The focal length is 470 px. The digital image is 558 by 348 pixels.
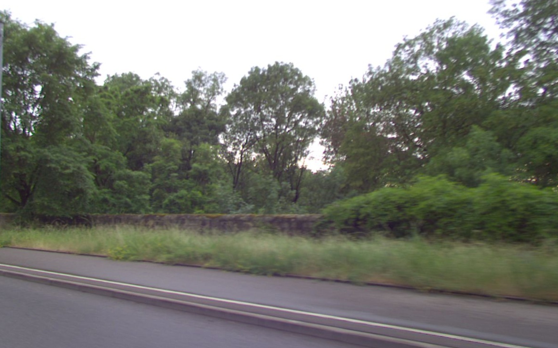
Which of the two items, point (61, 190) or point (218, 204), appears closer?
point (218, 204)

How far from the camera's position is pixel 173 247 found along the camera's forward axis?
449 inches

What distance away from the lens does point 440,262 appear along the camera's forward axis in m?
8.44

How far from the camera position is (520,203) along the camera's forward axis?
11.1 m

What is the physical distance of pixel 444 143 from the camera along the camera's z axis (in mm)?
28830

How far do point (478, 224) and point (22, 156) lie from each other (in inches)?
674

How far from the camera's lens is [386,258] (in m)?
8.71

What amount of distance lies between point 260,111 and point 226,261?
3539cm

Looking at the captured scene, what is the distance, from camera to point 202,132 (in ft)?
133

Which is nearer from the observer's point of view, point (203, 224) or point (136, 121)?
point (203, 224)

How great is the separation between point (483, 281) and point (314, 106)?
115 ft

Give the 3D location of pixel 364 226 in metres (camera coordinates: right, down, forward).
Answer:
(2.37, 1.43, 13.57)

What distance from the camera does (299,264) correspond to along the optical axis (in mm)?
9077

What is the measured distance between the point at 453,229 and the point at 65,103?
18.2 metres

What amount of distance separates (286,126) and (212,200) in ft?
90.3

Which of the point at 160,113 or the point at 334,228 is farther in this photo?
the point at 160,113

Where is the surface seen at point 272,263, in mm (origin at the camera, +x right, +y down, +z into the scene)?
(-138, 1697, 9225)

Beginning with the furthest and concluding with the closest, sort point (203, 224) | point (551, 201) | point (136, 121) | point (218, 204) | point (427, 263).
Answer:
point (136, 121) → point (218, 204) → point (203, 224) → point (551, 201) → point (427, 263)

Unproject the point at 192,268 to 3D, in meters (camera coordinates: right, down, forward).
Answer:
(-1.88, 1.99, 10.04)

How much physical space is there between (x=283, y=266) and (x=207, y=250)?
3.87 meters

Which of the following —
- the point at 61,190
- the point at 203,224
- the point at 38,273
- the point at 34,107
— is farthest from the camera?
the point at 34,107

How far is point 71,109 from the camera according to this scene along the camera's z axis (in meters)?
22.3

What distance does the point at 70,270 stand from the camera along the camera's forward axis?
972 centimetres
